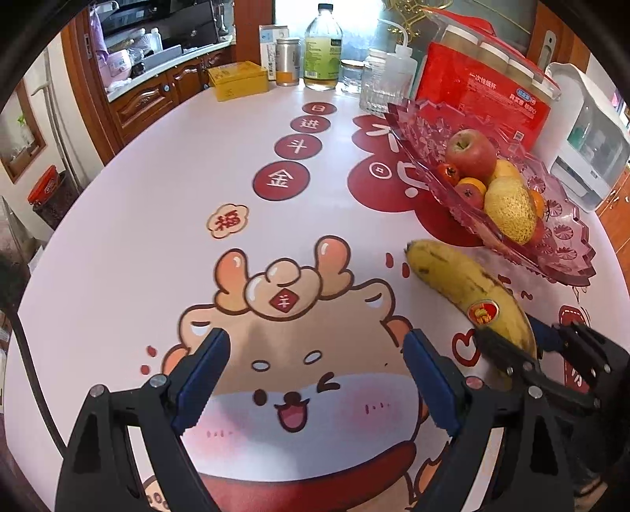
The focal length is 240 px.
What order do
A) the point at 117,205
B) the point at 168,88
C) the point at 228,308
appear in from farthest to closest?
the point at 168,88 > the point at 117,205 > the point at 228,308

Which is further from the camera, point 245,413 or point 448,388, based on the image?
point 245,413

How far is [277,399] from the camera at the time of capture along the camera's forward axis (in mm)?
125

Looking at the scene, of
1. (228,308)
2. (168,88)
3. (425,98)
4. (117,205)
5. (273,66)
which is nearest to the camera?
(228,308)

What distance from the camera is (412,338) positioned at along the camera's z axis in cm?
10.2

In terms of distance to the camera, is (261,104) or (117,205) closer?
(117,205)

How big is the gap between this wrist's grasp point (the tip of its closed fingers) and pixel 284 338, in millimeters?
25

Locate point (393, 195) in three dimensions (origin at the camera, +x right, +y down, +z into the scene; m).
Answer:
(0.078, -0.069, 0.220)

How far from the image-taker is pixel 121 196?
212mm

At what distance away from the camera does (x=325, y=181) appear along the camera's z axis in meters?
0.22

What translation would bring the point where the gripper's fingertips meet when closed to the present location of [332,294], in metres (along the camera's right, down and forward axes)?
(0.013, -0.017, 0.032)

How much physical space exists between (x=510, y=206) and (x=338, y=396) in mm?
194

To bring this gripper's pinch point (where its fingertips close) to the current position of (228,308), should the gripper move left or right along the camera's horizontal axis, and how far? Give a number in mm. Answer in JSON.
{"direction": "left", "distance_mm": 57}

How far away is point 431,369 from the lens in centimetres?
8.1

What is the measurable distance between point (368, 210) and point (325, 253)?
2.45 inches

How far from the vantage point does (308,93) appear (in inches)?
14.60

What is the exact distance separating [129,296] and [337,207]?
0.629ft

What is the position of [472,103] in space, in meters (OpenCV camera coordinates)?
(0.260, -0.268, 0.263)

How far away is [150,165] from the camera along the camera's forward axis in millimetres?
243

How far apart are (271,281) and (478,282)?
0.477ft

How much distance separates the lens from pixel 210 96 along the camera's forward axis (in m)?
0.38

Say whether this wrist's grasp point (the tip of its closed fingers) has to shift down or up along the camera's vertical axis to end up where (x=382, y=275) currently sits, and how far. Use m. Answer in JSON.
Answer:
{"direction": "up", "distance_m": 0.029}

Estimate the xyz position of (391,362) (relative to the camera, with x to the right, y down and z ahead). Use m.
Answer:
(0.050, 0.061, 0.139)

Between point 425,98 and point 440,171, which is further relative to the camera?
point 425,98

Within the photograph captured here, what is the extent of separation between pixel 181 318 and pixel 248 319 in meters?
0.05

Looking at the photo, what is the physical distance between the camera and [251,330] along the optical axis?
14.7 centimetres
